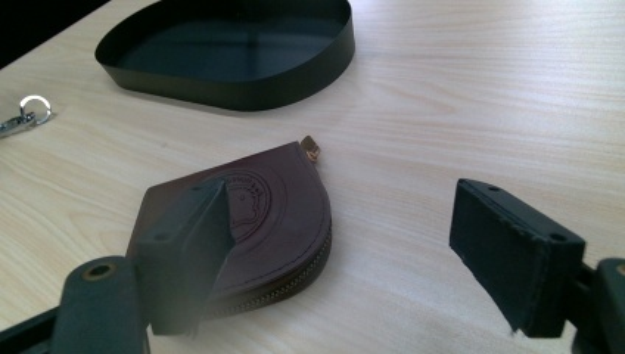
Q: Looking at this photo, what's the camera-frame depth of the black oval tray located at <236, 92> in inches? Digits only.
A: 9.8
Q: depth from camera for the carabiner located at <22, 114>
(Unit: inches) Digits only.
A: 13.6
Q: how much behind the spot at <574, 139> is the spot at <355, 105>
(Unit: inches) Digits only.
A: 2.3
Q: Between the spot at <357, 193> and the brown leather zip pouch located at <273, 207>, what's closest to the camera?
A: brown leather zip pouch located at <273, 207>
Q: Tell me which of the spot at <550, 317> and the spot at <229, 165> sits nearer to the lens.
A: spot at <550, 317>
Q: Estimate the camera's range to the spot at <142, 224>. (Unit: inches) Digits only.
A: 6.9
